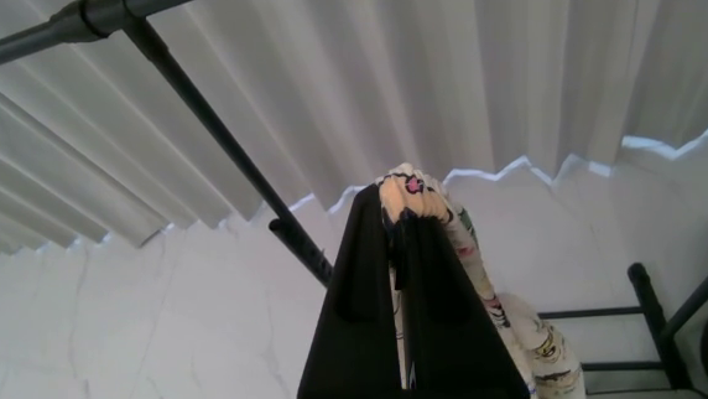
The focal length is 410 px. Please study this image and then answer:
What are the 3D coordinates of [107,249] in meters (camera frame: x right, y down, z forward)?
(-1.151, 0.235, 1.849)

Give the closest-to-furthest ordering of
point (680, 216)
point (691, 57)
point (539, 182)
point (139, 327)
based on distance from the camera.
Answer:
1. point (691, 57)
2. point (680, 216)
3. point (539, 182)
4. point (139, 327)

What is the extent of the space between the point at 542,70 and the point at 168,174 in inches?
51.28

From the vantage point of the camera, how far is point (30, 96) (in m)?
1.219

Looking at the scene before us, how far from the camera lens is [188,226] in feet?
5.787

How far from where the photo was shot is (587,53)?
1038 mm

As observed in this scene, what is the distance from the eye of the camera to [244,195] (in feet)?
5.318

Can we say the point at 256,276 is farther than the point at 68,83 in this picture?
Yes

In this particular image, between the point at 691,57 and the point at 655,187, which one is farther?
the point at 655,187

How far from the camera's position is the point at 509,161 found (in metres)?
1.416

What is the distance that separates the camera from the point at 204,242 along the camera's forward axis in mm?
1687

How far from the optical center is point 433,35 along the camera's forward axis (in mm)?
1056

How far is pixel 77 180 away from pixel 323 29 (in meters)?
1.190

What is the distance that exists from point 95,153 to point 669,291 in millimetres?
1851

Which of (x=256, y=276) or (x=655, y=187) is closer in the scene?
(x=655, y=187)

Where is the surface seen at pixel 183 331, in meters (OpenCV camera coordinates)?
(-0.637, 0.496, 1.485)

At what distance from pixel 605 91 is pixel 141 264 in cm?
183.9

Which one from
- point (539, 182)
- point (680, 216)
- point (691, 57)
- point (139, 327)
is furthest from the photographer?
point (139, 327)

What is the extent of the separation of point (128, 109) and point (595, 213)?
59.73 inches

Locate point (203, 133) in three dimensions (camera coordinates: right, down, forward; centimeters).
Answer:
(-50.7, -22.3, 135.6)

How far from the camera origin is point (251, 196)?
64.50 inches

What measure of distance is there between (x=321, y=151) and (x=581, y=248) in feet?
2.942

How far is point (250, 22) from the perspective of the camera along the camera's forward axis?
3.425 ft
